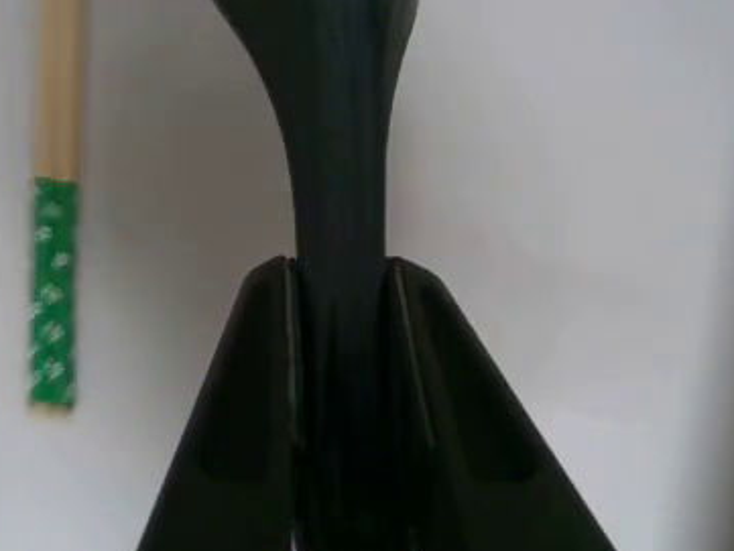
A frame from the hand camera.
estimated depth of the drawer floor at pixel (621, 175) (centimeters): 25.0
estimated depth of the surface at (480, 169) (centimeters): 24.2
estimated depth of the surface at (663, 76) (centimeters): 25.2
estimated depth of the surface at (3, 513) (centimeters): 21.3
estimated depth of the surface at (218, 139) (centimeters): 22.6
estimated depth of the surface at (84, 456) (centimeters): 21.8
